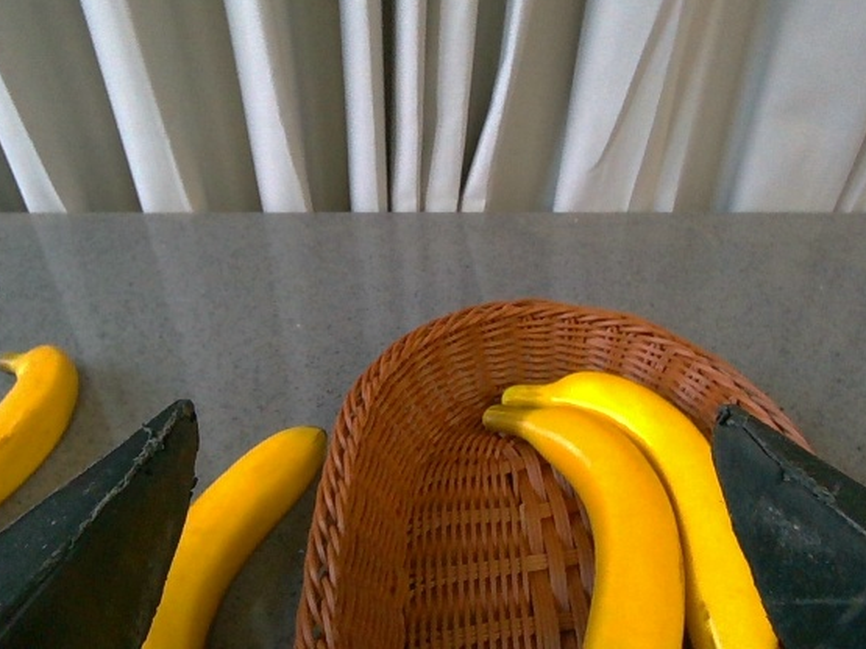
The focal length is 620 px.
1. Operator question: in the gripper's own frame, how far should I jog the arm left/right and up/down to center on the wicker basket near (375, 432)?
You'd move 2.4 centimeters to the left and 16.9 centimeters down.
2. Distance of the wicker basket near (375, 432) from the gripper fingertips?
24.4 centimeters away.
